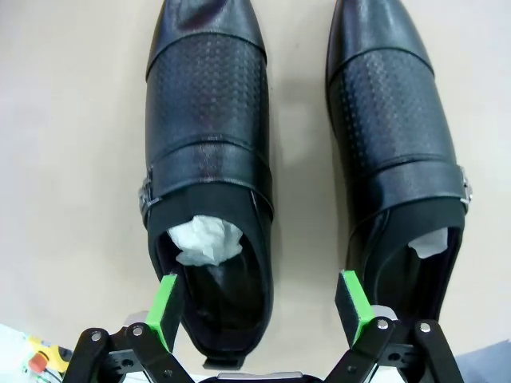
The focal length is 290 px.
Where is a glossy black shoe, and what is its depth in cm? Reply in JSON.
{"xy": [208, 135], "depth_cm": 14.2}
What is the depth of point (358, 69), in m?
0.160
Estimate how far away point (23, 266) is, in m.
0.262
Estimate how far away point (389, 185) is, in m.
0.143
